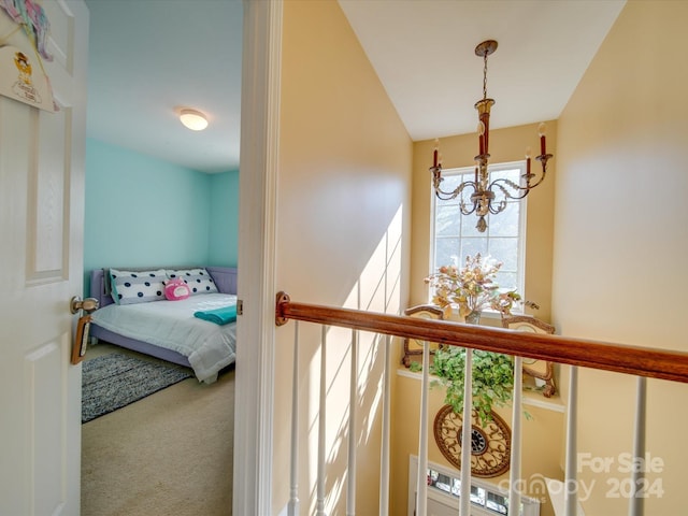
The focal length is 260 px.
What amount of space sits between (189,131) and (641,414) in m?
3.98

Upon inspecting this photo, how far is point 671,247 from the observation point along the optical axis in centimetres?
100

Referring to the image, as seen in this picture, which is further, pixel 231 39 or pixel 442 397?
pixel 442 397

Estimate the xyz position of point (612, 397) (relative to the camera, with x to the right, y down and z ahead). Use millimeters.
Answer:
(1370, 711, 1329)

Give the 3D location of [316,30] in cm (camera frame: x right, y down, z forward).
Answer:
(-13, -108, 124)

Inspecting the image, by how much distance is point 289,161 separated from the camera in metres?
1.07

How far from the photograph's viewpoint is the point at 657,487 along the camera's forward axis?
88cm

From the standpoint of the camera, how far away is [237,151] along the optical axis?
145 inches

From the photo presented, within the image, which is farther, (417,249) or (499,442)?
(417,249)

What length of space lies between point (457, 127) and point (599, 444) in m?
2.77

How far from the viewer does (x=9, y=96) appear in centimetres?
64

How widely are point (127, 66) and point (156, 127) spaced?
44.6 inches

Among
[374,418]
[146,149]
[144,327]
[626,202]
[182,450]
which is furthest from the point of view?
[146,149]

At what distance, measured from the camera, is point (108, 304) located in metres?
3.30

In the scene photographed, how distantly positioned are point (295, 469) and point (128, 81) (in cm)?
297

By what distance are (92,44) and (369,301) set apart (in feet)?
8.32

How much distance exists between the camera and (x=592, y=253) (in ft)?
5.44

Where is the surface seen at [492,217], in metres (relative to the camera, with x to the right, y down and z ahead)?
(1.65, -0.45, 2.88)

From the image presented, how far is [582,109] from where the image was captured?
1.92 metres

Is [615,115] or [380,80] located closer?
[615,115]

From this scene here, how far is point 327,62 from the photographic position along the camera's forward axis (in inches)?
52.3

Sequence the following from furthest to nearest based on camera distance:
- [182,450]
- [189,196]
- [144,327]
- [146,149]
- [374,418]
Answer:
1. [189,196]
2. [146,149]
3. [144,327]
4. [374,418]
5. [182,450]

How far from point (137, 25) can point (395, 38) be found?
1.59 meters
